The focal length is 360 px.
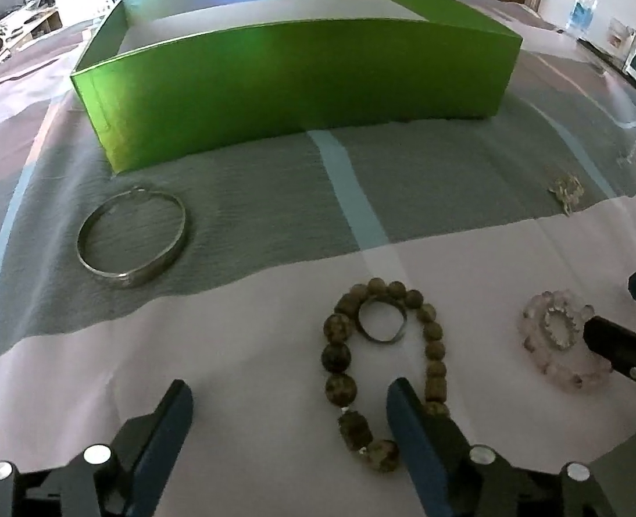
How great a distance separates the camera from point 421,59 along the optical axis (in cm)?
18.3

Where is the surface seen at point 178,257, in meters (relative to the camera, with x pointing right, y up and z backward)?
(-0.061, 0.001, -0.150)

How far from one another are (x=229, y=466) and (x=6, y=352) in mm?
120

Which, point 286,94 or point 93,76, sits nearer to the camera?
point 93,76

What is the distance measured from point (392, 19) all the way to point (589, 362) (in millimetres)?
197

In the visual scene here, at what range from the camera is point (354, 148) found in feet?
0.66

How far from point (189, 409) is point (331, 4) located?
1.249 feet

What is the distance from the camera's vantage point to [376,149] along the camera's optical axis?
20.2 cm

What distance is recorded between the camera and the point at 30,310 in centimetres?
12.8

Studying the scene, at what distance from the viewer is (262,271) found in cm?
14.8

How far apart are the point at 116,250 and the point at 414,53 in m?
0.19

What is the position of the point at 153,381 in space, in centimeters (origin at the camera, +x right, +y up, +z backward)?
(-6.1, -4.5, -11.7)

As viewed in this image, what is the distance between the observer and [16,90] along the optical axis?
285 millimetres

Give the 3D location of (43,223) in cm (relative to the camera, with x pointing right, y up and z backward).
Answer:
(-15.5, 2.4, -16.0)

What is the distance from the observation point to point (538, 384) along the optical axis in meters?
0.12

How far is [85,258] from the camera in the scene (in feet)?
0.48

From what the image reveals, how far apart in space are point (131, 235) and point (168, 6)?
25.9cm

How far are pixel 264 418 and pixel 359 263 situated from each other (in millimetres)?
75

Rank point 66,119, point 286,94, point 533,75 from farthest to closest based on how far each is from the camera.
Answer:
point 533,75
point 66,119
point 286,94

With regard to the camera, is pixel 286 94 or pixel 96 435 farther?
pixel 286 94

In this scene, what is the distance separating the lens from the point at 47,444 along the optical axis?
0.313 feet

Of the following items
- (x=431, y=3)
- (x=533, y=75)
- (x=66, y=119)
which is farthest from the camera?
(x=533, y=75)

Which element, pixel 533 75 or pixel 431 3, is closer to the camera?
pixel 431 3
